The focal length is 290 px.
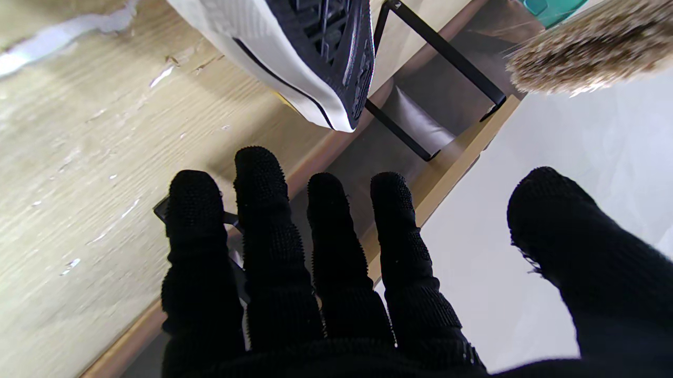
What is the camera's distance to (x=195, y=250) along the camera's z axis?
0.090 metres

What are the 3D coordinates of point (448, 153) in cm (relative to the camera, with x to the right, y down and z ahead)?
(12.1, -3.8, 33.1)

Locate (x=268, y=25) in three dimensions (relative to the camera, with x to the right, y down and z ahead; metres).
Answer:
(-0.018, -0.038, 0.067)

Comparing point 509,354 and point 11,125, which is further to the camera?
point 509,354

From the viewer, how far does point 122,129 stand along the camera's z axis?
0.145 metres

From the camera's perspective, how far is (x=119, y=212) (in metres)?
0.191

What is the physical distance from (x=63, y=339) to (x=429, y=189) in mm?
361

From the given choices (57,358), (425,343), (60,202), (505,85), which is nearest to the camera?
(425,343)

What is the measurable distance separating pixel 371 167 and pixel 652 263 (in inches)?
17.21

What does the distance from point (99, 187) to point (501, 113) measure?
0.317m

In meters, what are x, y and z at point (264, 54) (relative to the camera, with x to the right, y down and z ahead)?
(-0.022, -0.037, 0.080)

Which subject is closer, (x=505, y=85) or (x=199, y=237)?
(x=199, y=237)

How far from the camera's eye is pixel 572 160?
509mm

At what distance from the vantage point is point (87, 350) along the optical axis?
0.322 m

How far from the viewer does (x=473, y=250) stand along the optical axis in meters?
0.457

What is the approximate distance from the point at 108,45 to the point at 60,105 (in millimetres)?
31

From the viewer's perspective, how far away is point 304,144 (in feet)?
1.366

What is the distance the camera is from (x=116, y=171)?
0.533 ft

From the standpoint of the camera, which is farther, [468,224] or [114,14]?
[468,224]

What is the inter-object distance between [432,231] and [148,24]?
0.437 meters

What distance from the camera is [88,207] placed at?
6.49 inches

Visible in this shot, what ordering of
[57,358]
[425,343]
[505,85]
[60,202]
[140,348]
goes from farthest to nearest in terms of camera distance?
[505,85] > [140,348] > [57,358] > [60,202] > [425,343]

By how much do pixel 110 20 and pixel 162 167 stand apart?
0.353 feet
